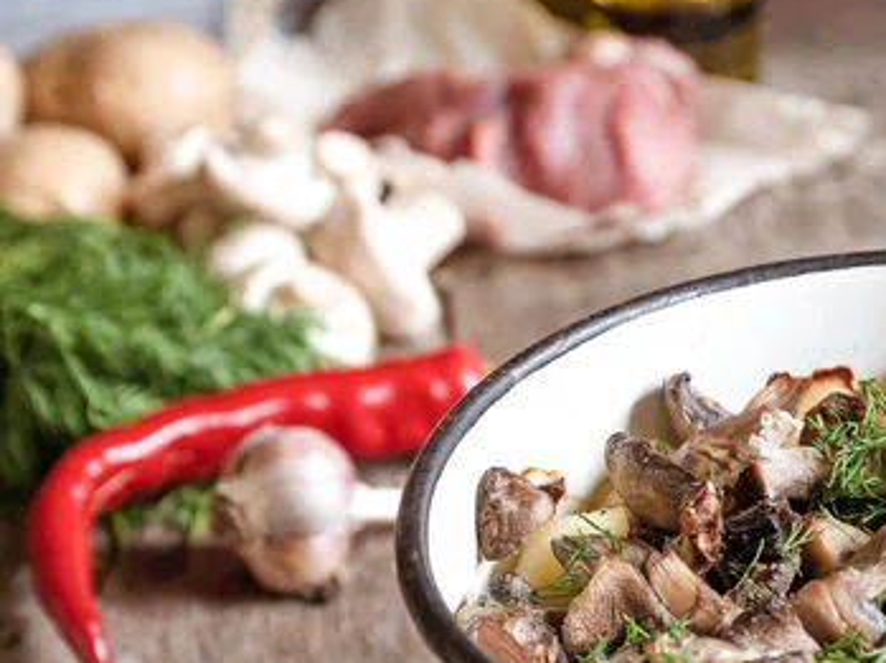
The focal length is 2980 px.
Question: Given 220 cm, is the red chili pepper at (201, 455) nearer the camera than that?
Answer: yes

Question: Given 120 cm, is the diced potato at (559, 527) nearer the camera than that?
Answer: yes

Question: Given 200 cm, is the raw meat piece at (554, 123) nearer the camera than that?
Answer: yes

